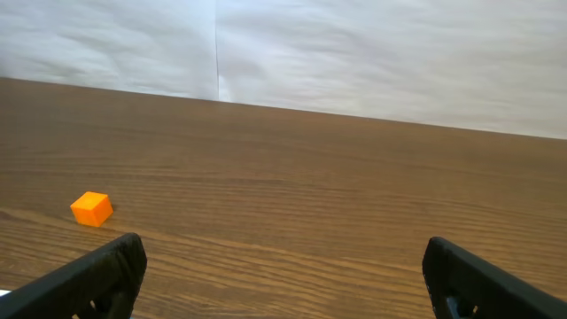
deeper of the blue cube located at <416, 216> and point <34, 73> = no blue cube visible
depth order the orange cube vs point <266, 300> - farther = the orange cube
